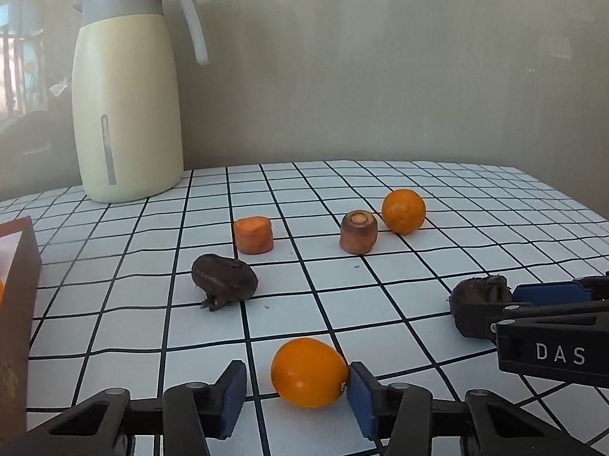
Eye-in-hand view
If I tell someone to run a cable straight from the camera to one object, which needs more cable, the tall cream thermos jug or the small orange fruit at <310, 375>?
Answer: the tall cream thermos jug
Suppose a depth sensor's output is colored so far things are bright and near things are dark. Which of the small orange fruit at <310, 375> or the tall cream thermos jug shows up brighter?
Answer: the tall cream thermos jug
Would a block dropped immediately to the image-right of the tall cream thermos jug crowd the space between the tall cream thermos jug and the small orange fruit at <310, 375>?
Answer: yes
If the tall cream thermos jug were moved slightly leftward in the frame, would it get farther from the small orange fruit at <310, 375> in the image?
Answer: yes
